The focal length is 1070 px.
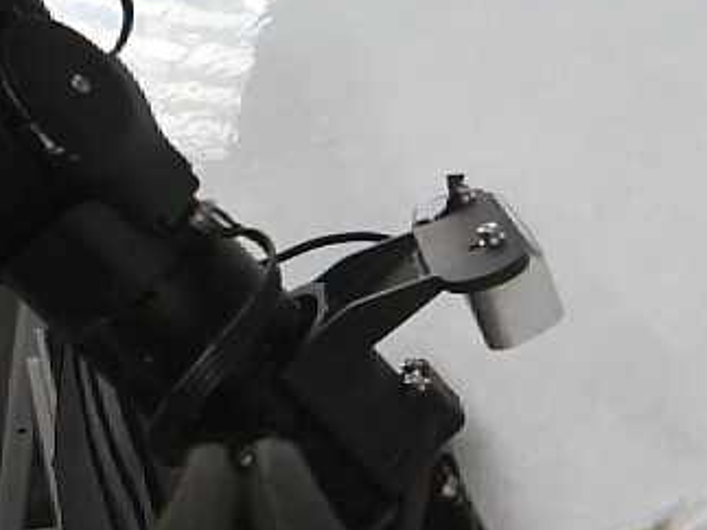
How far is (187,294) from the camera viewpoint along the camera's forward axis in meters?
0.29

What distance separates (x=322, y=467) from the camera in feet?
0.99

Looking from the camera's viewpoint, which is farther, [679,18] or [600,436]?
[679,18]

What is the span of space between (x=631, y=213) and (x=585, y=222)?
0.061 ft

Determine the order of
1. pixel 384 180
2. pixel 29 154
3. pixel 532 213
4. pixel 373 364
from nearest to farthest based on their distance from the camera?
pixel 29 154 < pixel 373 364 < pixel 532 213 < pixel 384 180

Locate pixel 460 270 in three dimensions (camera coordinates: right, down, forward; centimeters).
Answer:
(2.9, 0.1, 29.9)

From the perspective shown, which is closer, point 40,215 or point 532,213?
point 40,215

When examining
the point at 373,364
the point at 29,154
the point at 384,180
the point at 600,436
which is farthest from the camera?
the point at 384,180

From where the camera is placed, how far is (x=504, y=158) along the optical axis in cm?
49.6

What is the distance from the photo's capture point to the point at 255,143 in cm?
61.7

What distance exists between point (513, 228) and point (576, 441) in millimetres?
123

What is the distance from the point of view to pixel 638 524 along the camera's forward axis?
1.202 feet

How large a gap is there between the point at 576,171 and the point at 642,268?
6.2cm

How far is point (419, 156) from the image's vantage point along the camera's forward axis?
1.728 feet

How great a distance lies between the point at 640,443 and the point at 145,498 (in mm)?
333

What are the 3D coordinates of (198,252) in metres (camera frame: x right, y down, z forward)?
(-0.043, -0.003, 0.295)

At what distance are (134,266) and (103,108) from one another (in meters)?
0.04

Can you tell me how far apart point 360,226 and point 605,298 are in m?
0.14

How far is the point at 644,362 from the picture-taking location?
1.316 ft

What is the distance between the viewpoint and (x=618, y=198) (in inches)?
17.70

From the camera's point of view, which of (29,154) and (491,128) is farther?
(491,128)

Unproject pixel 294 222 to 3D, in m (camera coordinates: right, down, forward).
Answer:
(-0.031, -0.022, 0.555)

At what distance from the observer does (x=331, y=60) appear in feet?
2.03
